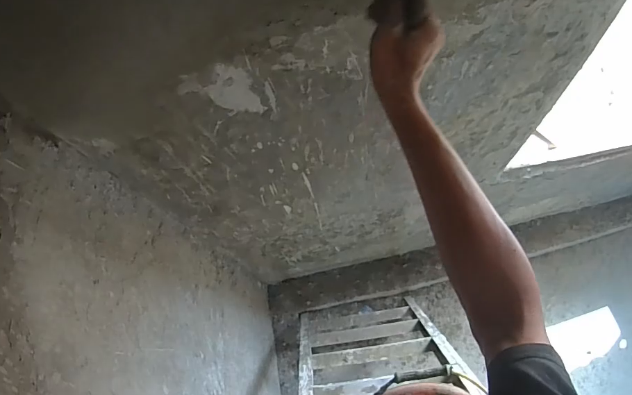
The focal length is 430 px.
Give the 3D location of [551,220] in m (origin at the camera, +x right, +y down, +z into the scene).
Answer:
(1.337, 0.090, 2.153)

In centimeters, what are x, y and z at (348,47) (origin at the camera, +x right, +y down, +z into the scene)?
(5.0, -21.7, 59.0)

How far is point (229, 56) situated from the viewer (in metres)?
0.560

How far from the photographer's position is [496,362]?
0.318m

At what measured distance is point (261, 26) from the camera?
0.521 m

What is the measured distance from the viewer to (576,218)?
215.2cm

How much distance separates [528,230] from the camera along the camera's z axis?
84.26 inches

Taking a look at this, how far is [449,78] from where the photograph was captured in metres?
0.716

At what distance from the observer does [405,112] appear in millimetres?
407

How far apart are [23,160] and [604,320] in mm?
2731

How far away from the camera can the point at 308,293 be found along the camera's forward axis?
2183 mm

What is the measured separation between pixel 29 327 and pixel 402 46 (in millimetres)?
541

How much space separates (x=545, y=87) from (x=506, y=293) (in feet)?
2.116

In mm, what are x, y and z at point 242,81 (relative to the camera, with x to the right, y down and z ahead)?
(-106, -176, 619)

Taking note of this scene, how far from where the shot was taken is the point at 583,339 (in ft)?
6.723
